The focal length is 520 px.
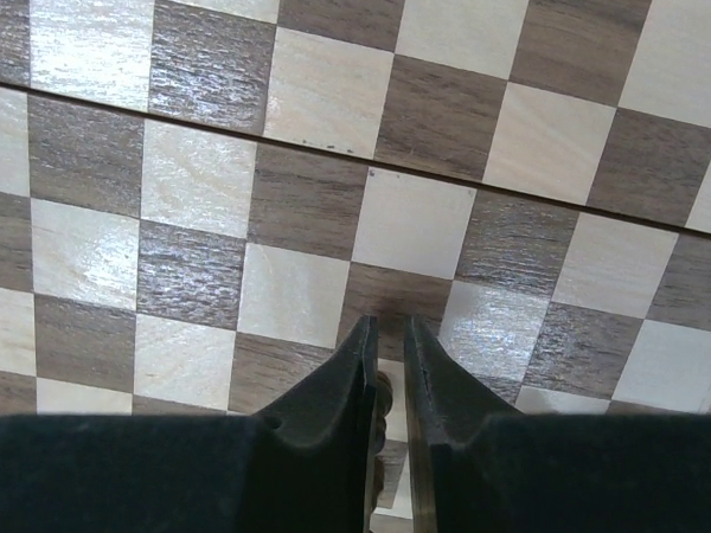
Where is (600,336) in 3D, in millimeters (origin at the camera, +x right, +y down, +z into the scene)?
(76, 22, 154)

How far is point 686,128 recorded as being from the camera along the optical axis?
133 millimetres

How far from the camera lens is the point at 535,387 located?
0.162 meters

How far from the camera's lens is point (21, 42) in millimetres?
138

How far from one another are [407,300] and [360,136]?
4.9 cm

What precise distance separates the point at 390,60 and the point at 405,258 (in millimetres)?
54

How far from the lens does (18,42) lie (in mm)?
138

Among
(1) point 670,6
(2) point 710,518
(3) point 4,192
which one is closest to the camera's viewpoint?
(2) point 710,518

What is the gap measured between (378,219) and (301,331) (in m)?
0.042

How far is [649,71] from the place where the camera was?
0.424 ft

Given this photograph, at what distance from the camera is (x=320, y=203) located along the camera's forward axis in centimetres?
14.6

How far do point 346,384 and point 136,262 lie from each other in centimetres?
9.2

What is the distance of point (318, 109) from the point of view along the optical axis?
138mm

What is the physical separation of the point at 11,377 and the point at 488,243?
0.513 ft

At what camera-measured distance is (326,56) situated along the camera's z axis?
0.439 feet

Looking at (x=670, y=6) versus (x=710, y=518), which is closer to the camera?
(x=710, y=518)

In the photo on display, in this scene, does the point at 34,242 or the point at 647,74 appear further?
the point at 34,242

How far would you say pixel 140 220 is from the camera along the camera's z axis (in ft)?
0.497

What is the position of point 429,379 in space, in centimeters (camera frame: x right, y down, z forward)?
(1.4, 2.1, 9.4)

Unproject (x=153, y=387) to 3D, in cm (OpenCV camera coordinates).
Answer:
(-6.5, 3.9, 17.0)

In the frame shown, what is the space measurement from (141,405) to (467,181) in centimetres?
12.6

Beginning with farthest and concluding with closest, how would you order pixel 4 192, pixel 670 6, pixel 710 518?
pixel 4 192 → pixel 670 6 → pixel 710 518
